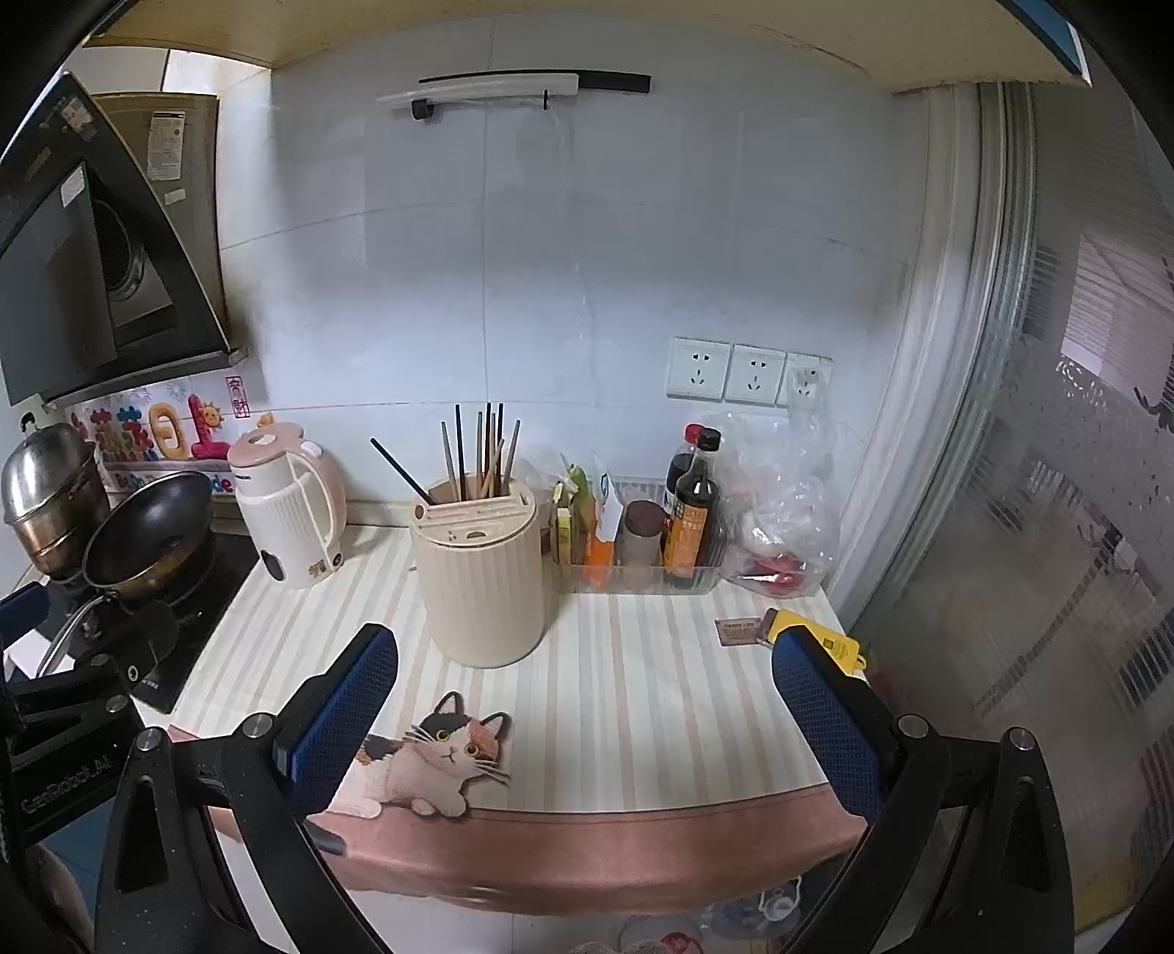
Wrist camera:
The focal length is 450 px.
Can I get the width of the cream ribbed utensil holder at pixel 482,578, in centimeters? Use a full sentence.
The physical width of the cream ribbed utensil holder at pixel 482,578 comes out to 15.1 cm.
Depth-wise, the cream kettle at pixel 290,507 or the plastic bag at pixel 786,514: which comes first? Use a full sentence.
In the depth comparison of the cream kettle at pixel 290,507 and the plastic bag at pixel 786,514, the closer one is the cream kettle.
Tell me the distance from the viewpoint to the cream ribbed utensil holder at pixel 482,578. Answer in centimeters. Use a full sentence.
Looking through the camera, the cream ribbed utensil holder at pixel 482,578 is about 46.8 cm away.
